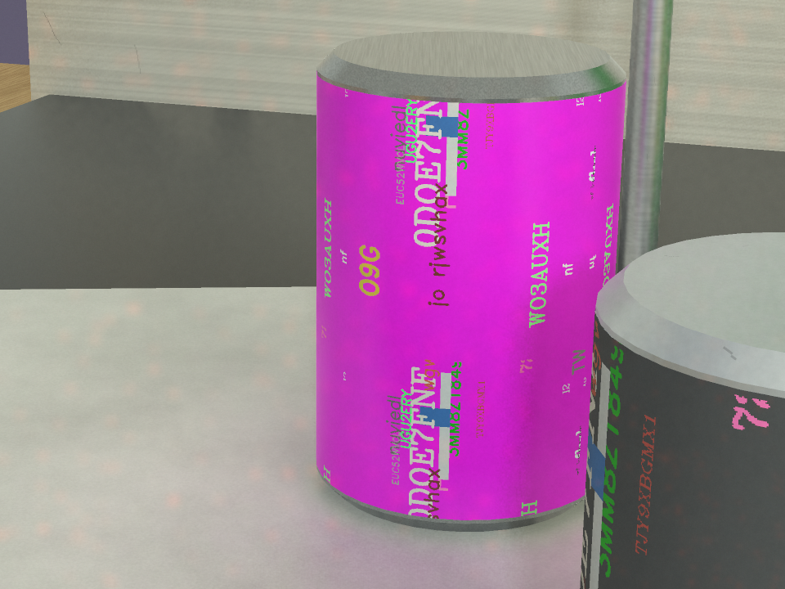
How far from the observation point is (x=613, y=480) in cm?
25.4

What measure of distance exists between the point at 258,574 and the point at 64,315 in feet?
0.655

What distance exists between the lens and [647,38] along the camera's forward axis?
56.8 cm

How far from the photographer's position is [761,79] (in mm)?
848

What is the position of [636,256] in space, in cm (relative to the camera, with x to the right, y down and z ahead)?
(8.5, -1.3, 59.1)

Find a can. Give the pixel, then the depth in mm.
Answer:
[462,272], 382 mm

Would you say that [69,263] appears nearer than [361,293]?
No

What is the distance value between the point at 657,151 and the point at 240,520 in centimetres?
23.8

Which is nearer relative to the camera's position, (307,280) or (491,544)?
(491,544)

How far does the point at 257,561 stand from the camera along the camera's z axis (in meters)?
0.389

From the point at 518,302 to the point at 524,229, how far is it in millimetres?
17

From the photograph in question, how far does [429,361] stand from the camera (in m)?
0.390

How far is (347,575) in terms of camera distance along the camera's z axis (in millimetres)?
383

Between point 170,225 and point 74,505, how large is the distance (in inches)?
11.72

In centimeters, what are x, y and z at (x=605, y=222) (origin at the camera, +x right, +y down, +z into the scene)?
(5.0, -1.7, 39.7)

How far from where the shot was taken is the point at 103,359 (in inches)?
20.38

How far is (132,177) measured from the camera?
30.73 inches

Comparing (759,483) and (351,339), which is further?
(351,339)
